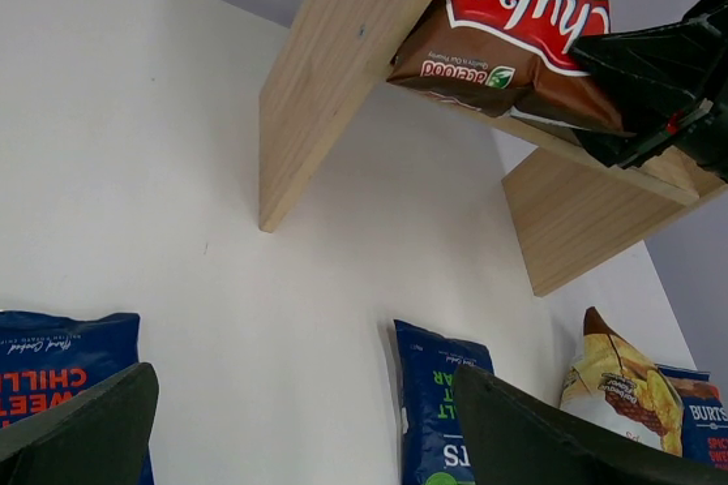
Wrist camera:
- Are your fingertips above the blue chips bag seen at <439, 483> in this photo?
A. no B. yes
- B.
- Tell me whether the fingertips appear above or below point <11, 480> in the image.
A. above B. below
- A.
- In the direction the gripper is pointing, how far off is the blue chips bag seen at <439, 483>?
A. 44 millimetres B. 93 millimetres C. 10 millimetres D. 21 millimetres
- B.
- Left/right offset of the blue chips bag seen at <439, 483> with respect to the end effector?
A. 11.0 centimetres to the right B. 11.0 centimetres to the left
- A.
